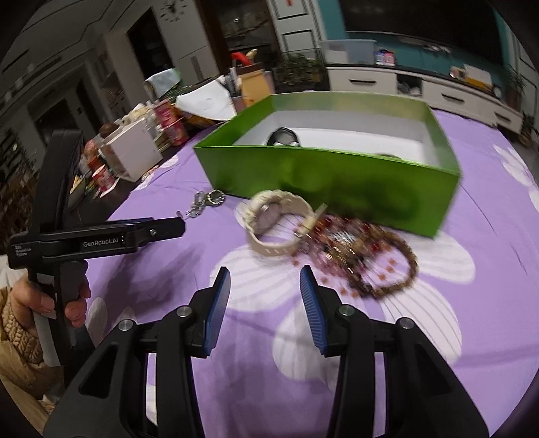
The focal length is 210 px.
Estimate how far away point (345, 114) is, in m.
0.295
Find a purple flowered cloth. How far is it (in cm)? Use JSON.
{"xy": [264, 382], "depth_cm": 11.2}
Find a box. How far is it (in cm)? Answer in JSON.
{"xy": [407, 192], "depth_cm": 13.3}
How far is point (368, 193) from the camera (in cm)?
15.7
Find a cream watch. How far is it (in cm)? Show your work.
Position in the image: (266, 207)
Opposite edges: (245, 213), (306, 234)
Size in pixels = √((306 − 245)² + (234 − 213)²) = 65 px
True size ≈ 5.6 cm
Distance from the camera = focal length × true size / size in pixels = 210 × 5.6 / 65 = 18.1 cm
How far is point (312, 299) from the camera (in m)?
0.090
